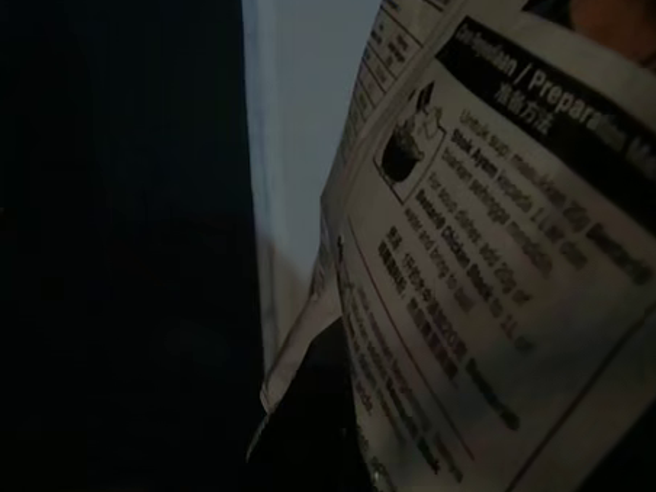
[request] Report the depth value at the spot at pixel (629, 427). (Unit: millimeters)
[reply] approx. 65 millimeters
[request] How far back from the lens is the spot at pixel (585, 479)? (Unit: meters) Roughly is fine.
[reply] approx. 0.07 meters
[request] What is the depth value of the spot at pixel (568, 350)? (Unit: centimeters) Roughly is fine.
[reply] approx. 7 centimeters
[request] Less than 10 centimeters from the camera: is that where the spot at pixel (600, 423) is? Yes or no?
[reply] yes
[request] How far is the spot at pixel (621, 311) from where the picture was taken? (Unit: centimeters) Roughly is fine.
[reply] approx. 7 centimeters
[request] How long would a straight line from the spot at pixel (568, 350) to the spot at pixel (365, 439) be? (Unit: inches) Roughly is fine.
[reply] approx. 1 inch
